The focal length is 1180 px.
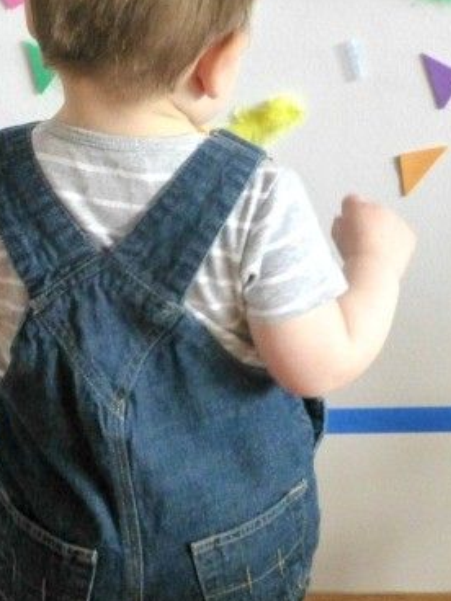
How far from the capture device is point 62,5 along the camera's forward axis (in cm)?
69

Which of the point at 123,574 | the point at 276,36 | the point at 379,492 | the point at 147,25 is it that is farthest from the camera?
the point at 379,492

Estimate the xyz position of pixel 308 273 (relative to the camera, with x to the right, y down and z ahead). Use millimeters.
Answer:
(53, -17, 760)

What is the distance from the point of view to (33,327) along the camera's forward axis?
0.77 meters

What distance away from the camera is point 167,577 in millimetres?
831

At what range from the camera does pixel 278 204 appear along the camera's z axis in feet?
2.47

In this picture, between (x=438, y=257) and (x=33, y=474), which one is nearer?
(x=33, y=474)

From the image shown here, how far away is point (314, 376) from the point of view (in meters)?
0.78

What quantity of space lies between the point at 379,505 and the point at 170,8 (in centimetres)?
69

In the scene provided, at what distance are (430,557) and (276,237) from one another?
0.63 m

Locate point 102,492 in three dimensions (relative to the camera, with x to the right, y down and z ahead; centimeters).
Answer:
(-8, 13, 80)

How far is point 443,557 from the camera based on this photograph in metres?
1.26

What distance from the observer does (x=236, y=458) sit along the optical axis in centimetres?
83

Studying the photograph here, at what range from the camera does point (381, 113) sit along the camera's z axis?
3.45 feet

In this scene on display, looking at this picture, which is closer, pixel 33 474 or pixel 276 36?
pixel 33 474

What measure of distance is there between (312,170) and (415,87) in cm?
12

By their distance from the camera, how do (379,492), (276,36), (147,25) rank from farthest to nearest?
(379,492), (276,36), (147,25)

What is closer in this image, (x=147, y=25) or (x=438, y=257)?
(x=147, y=25)

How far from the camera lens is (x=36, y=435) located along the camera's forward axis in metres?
0.80

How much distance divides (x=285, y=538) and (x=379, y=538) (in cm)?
41

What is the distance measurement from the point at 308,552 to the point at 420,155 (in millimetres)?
381

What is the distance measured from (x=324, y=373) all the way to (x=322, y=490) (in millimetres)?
459

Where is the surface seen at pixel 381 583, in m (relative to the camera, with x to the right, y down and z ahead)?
(0.17, 0.31, 1.28)
